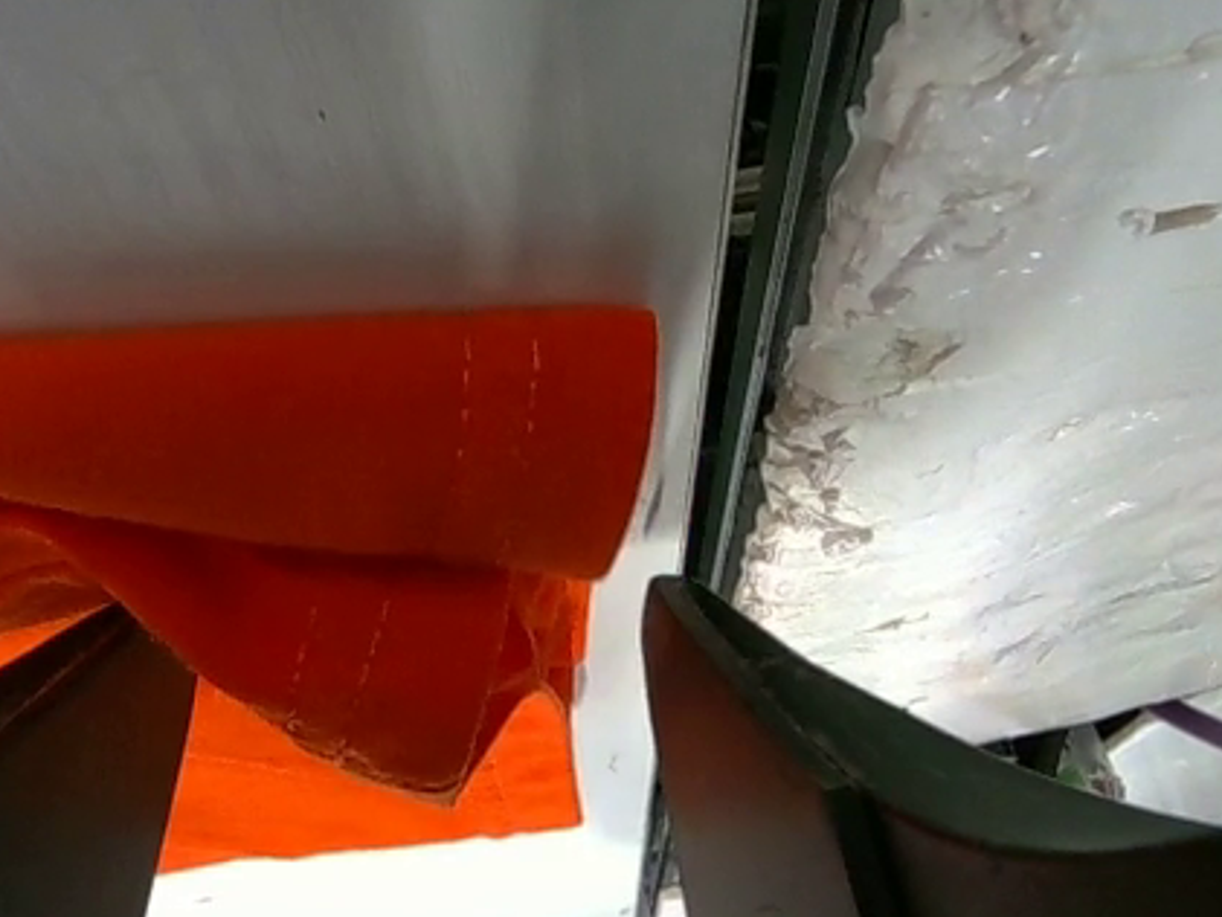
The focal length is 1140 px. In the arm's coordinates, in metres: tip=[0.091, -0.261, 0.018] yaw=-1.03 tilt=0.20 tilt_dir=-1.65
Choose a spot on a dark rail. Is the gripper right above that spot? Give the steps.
Dark rail: at (799, 126)
Where the gripper would land: (414, 560)
Gap right in the picture ≈ 0.033 m
Gap up in the picture ≈ 0.072 m
Picture right, in the arm's axes = (cos(yaw), sin(yaw)) = (cos(-1.03), sin(-1.03)) = (0.515, -0.857)
Picture up, in the arm's axes = (-sin(yaw), cos(yaw)) = (0.857, 0.515)
Move = gap right × picture right + gap up × picture up = 0.033 × (0.515, -0.857) + 0.072 × (0.857, 0.515) = (0.079, 0.009) m
Target = tip + move = (0.091, -0.261) + (0.079, 0.009) = (0.170, -0.252) m
Length of the move = √(0.079² + 0.009²) = 0.080 m
Lined up (within 0.02 m)? 0.080 ≥ 0.02, so no
